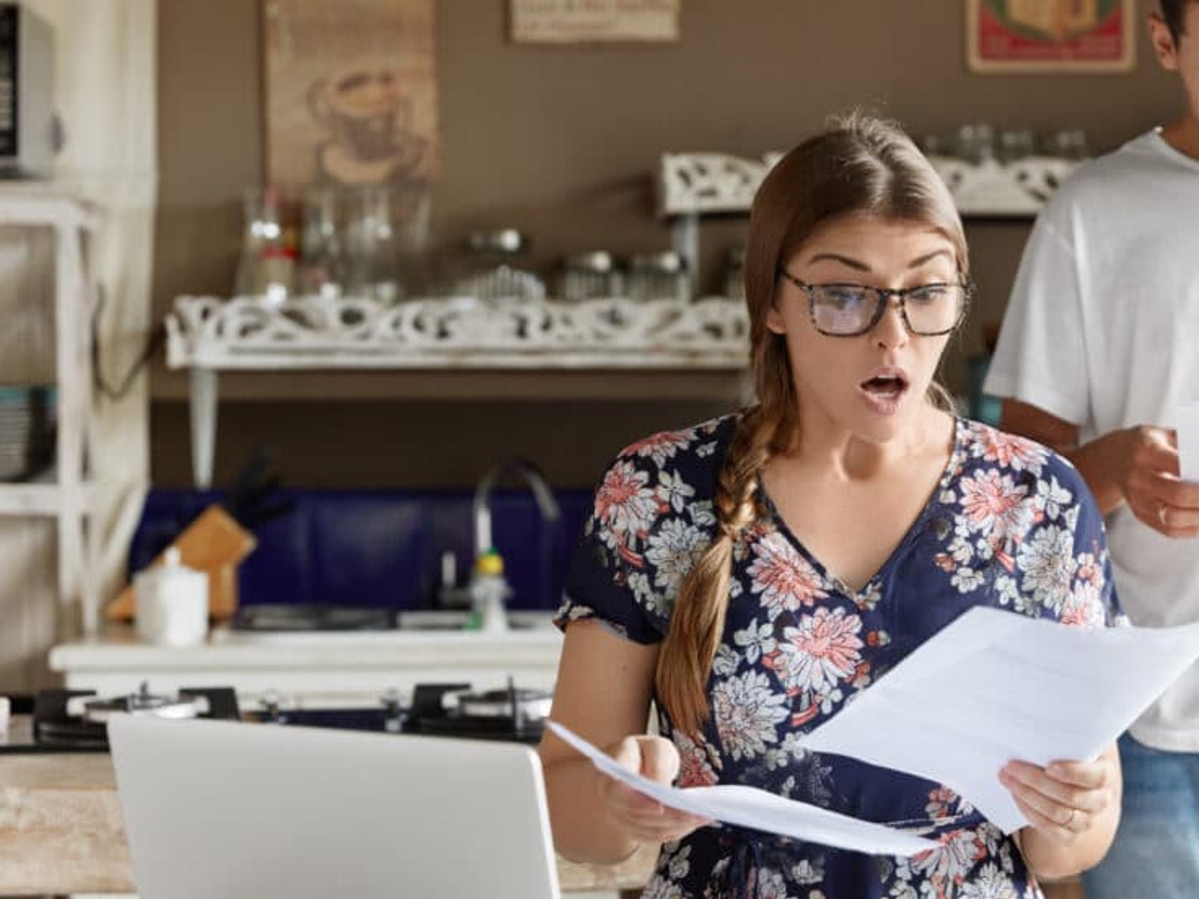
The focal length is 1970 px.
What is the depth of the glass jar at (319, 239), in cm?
427.1
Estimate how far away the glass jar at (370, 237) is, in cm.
428.9
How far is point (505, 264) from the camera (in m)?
4.238
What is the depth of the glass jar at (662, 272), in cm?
425.0
